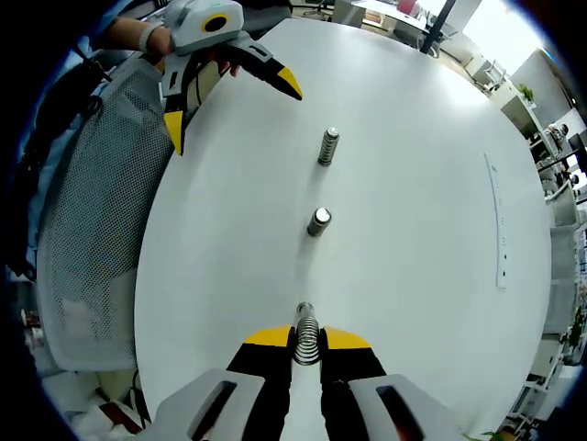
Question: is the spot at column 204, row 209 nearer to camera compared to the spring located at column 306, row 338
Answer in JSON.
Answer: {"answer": false}

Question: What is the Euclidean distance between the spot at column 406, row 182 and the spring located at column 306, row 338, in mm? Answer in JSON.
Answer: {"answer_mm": 233}

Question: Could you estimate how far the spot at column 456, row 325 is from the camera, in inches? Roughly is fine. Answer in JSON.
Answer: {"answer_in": 8}

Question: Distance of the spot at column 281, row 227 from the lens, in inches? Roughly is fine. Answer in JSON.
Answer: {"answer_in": 8}

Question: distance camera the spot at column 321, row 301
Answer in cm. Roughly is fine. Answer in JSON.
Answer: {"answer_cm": 20}

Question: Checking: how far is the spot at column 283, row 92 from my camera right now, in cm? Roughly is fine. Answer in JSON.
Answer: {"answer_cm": 20}

